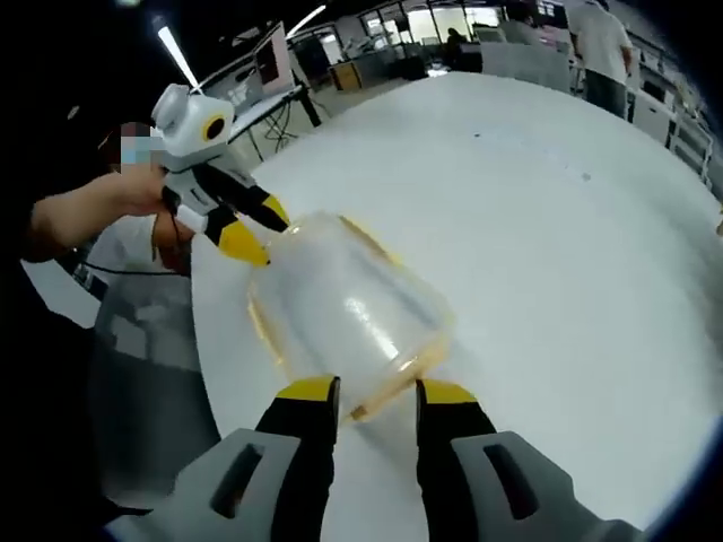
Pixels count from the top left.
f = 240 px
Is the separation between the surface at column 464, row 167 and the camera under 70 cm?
Yes.
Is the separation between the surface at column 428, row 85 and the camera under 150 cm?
Yes.
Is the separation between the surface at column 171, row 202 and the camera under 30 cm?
Yes.
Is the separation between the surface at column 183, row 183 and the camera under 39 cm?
Yes.
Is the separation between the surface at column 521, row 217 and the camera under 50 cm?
Yes.
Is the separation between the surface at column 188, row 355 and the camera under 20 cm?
No.
